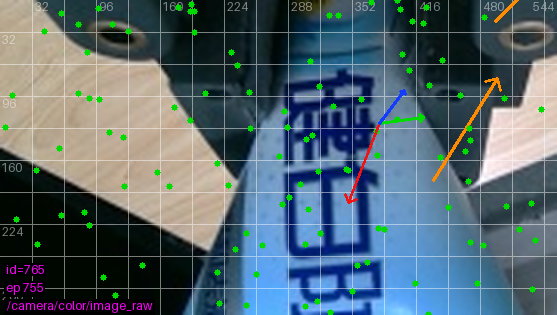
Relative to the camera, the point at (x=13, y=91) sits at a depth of fifty centimetres.
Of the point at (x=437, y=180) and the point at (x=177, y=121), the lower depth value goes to the point at (x=437, y=180).
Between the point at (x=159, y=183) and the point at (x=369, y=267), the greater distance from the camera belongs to the point at (x=159, y=183).
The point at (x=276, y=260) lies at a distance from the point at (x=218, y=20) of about three centimetres.
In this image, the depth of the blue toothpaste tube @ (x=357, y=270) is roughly eight centimetres.
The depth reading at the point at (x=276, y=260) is eight centimetres.
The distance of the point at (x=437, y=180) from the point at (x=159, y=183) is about fifty-one centimetres.
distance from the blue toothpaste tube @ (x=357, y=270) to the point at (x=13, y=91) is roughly forty-six centimetres
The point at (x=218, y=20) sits eight centimetres from the camera.
